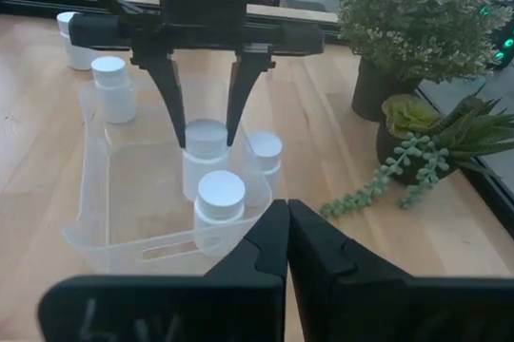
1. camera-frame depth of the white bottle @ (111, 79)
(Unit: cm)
34.2 cm.
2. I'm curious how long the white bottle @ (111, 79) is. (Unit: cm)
7.6 cm.
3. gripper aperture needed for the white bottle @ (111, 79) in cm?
3.8 cm.
